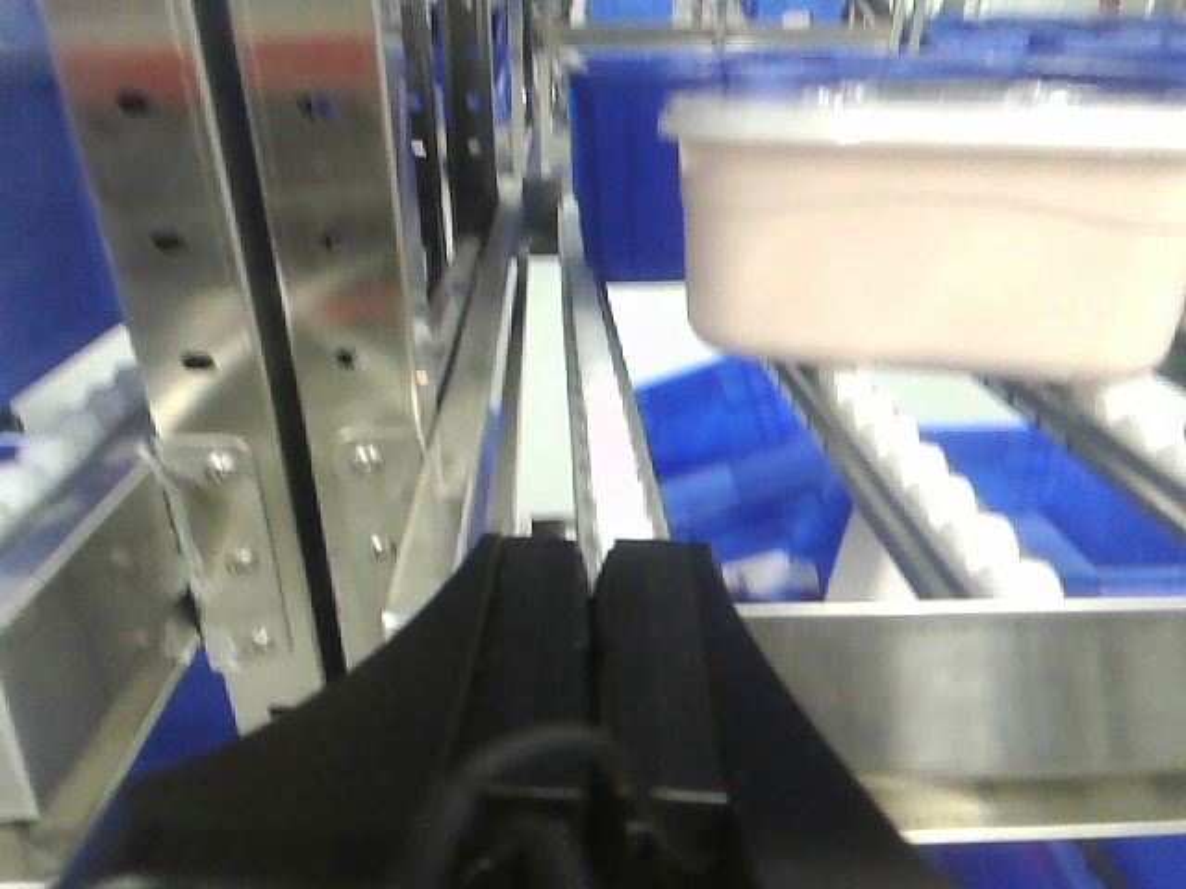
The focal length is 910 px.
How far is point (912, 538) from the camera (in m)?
0.407
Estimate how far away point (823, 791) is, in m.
0.068
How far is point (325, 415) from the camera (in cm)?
36.5
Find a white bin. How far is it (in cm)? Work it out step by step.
Position in the image: (990, 232)
Edges: (923, 95), (923, 363)
Apparent size = 363 - 95 = 268 px
Physical size: about 15.4 cm
Depth = focal length * physical size / apparent size = 910 * 15.4 / 268 = 52.3 cm
